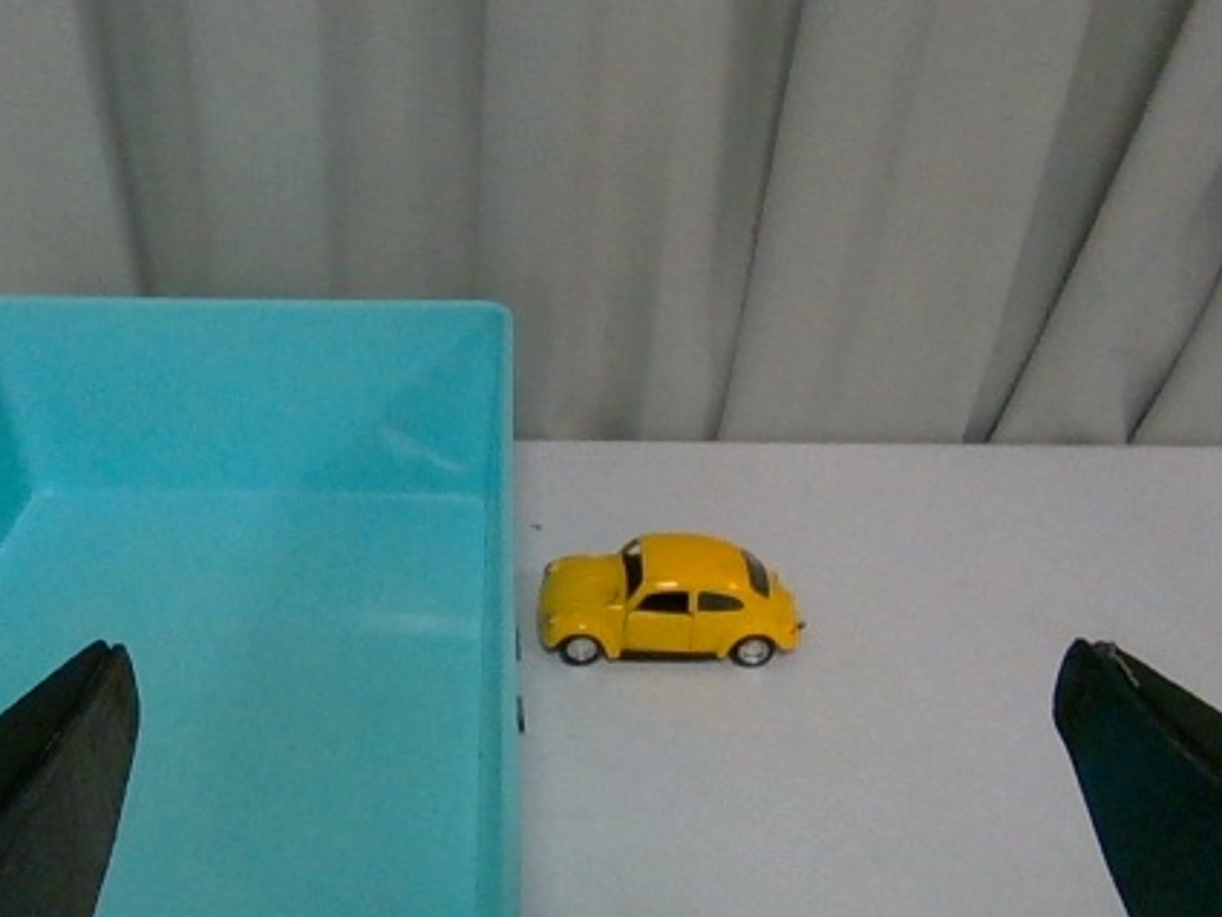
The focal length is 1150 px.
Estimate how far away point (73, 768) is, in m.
0.09
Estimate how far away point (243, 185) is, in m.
0.53
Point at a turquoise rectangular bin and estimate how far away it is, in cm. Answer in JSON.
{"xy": [243, 491], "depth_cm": 56.0}
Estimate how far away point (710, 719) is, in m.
0.44
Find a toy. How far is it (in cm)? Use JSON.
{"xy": [681, 595], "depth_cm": 45.1}
